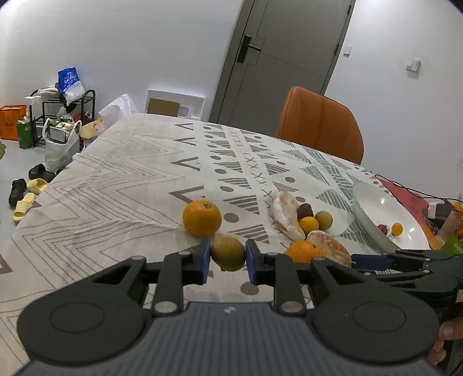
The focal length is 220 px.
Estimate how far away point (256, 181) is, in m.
0.331
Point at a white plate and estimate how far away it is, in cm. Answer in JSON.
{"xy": [375, 208], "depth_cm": 37.5}
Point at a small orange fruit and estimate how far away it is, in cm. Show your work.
Position in the image: (201, 216)
Edge pixels: (182, 218), (221, 218)
Size in pixels = 221 − 182 = 39 px
True size ≈ 3.9 cm
Distance from the camera = focal length × true size / size in pixels = 220 × 3.9 / 39 = 22.0 cm
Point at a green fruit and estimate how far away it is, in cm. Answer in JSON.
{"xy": [323, 217], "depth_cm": 27.9}
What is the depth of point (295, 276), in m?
0.080
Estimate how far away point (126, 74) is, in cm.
136.0
